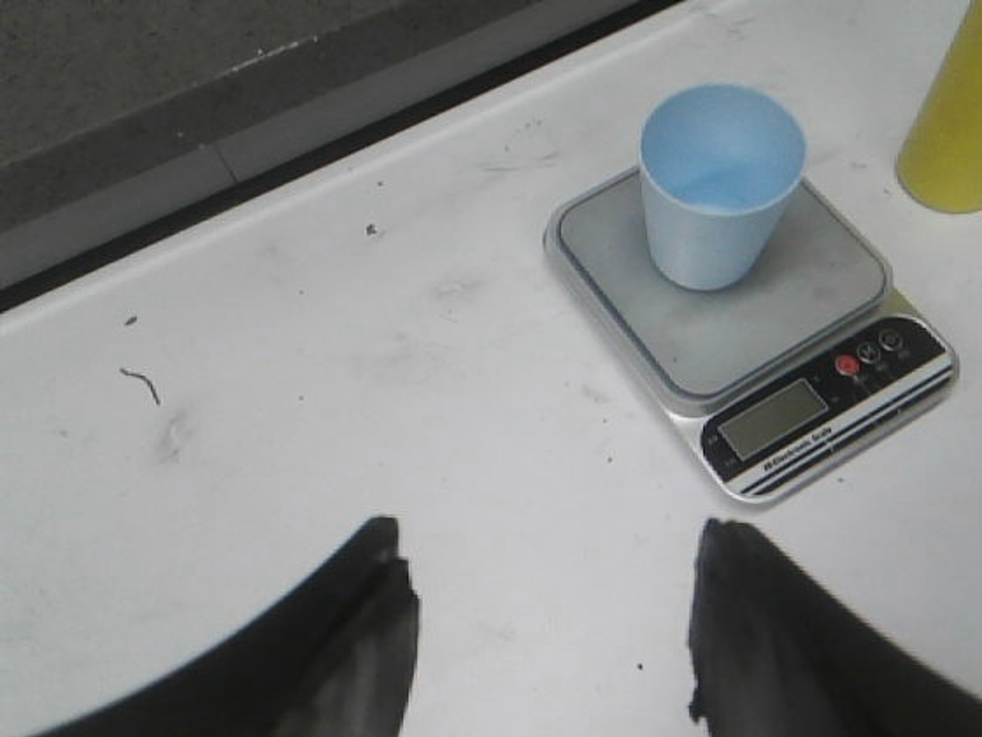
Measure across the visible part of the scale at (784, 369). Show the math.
Physical size: about 14.2 cm
Opposite edges: (645, 382), (850, 228)
Apparent size = sqrt((850 - 645)^2 + (382 - 228)^2) = 256 px
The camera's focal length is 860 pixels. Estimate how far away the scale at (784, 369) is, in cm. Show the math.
Distance from the camera = focal length * physical size / apparent size = 860 * 14.2 / 256 = 47.7 cm
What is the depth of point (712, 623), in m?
0.11
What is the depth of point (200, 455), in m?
0.46
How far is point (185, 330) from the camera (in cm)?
49.6
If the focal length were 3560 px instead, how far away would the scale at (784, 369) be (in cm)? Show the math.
Distance from the camera = focal length * physical size / apparent size = 3560 * 14.2 / 256 = 197.5 cm
